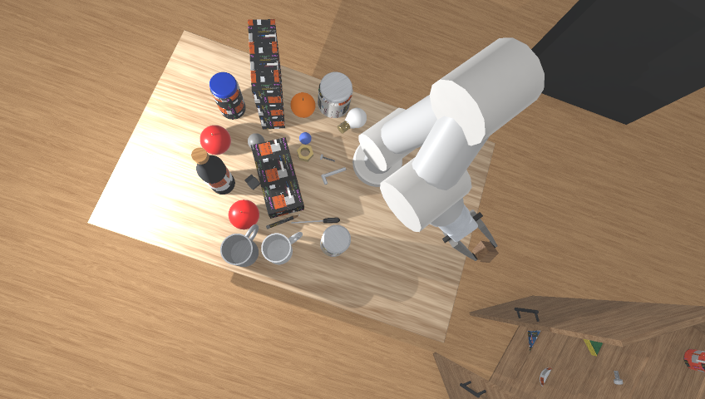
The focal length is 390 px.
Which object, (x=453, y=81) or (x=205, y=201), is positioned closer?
(x=453, y=81)

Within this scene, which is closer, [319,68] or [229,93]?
[229,93]

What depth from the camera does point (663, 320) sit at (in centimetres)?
94.1

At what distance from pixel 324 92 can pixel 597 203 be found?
154.4 centimetres

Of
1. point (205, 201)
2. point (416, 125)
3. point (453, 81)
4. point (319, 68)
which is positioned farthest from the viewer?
point (319, 68)

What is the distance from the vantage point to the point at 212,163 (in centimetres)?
81.9

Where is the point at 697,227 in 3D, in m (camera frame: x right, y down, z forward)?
(1.671, 0.135, 1.891)

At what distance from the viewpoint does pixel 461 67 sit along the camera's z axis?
1.617 feet

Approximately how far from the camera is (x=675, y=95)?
1.667m

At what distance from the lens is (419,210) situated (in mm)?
576

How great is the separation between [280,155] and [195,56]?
1.258ft

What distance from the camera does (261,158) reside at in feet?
3.142

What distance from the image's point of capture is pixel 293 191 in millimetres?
950

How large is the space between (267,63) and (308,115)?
21.3cm

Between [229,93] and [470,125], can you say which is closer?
[470,125]

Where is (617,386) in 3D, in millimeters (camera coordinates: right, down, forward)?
(801, 567, 1179)

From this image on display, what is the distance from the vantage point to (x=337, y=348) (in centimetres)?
158.4

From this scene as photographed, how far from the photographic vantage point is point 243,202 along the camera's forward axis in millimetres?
935

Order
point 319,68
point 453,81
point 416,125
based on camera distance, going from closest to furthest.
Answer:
1. point 453,81
2. point 416,125
3. point 319,68

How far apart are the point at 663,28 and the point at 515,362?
1386 millimetres

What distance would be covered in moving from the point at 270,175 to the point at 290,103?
0.212 m

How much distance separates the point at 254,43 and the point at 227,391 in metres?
1.293

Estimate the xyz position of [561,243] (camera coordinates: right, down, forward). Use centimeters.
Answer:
(96.1, 20.1, 179.2)
